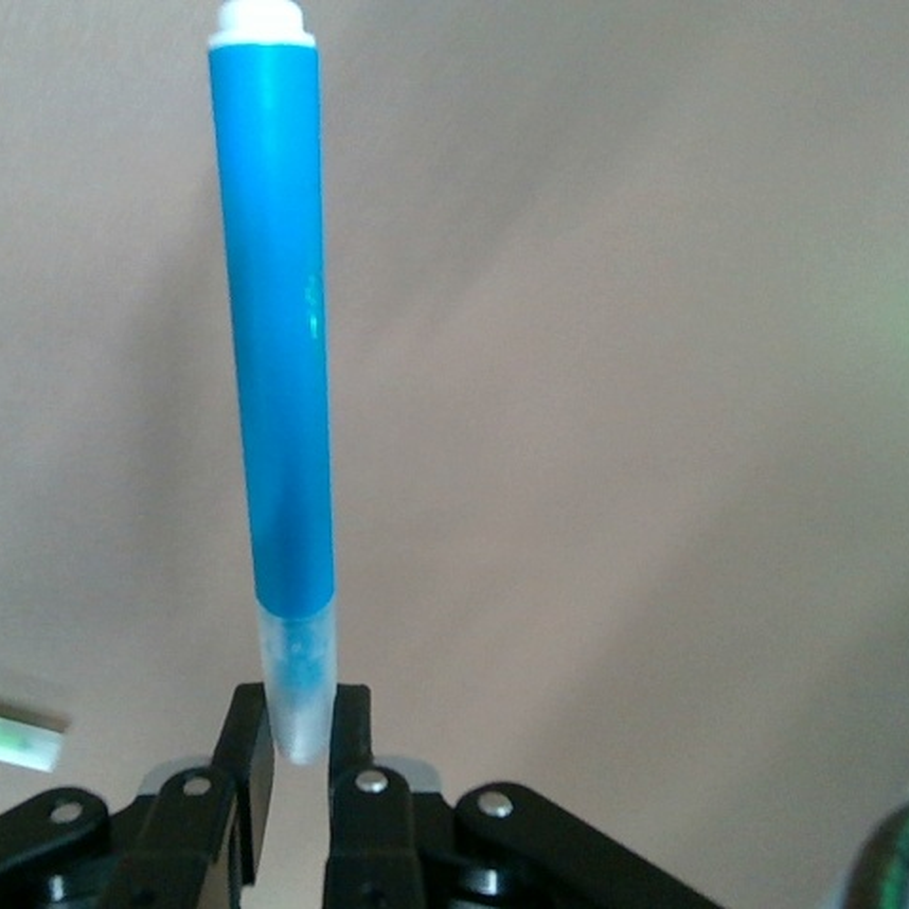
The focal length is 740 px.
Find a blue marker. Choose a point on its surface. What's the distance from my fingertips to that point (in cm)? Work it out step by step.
Where the fingertips would meet: at (300, 724), depth ≈ 16.4 cm
Blue marker: at (262, 52), depth ≈ 8.9 cm
Forward = object depth - fingertip depth = 8.9 - 16.4 = -7.5 cm
Right of the fingertips ≈ 0.0 cm
Down from the fingertips ≈ -10.9 cm
Total distance = √(forward² + right² + down²) = √((-7.5)² + 0.0² + (-10.9)²) = 13.2 cm
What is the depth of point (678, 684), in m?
0.395
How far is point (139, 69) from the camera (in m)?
0.209
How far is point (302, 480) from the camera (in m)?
0.116
